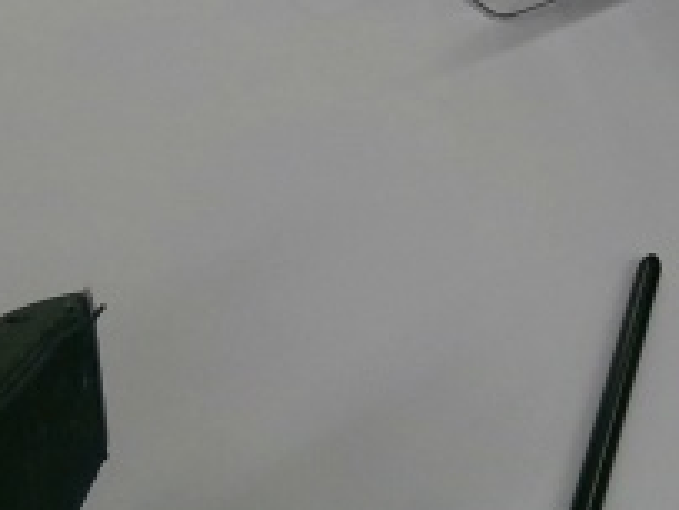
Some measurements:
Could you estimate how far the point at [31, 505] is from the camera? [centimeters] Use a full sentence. From the lens, the point at [31, 505] is about 7.5 centimeters away.
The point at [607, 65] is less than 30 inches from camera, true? yes
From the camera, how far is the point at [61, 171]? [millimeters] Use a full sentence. The point at [61, 171] sits 257 millimeters from the camera.
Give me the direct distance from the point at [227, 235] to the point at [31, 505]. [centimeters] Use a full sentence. As the crow flies, the point at [227, 235] to the point at [31, 505] is 16.9 centimeters.
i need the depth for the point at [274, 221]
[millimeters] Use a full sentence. Measured from the camera, the point at [274, 221] is 246 millimeters away.
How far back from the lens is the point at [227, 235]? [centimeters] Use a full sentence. Looking through the camera, the point at [227, 235] is about 24.0 centimeters away.
